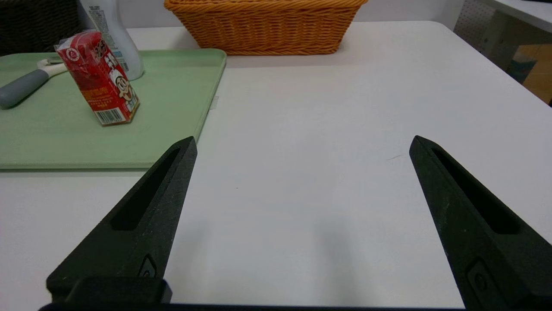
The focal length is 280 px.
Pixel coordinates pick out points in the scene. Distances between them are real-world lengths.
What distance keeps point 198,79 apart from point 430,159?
1.167 ft

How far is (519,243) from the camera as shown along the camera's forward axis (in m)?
0.068

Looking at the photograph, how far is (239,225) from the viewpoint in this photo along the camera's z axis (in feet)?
0.718

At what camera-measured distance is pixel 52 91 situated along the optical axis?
382 mm

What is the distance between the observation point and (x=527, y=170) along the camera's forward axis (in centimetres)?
25.1

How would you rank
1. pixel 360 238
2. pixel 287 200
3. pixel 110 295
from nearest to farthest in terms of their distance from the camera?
pixel 110 295
pixel 360 238
pixel 287 200

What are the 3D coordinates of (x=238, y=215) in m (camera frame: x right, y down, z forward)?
(-0.032, 0.046, 0.226)

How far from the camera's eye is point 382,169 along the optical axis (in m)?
0.257

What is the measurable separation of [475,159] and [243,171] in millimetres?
221

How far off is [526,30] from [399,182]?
76.9 centimetres

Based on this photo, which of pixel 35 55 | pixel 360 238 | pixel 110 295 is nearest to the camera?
pixel 110 295

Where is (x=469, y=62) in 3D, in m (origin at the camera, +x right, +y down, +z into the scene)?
(0.285, -0.142, 0.413)

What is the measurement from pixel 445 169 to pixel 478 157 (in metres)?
0.219

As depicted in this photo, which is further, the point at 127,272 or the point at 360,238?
the point at 360,238

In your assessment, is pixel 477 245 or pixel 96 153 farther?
pixel 96 153

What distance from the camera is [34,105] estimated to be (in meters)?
0.357

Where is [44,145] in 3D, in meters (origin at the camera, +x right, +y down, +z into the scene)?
(-0.252, -0.013, 0.298)

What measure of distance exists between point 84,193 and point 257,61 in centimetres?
29.9

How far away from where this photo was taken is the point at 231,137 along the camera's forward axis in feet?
0.986

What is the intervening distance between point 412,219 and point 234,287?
0.142m

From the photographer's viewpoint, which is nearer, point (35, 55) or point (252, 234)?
point (252, 234)

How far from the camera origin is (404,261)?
19.2 cm

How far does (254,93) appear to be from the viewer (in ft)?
1.204
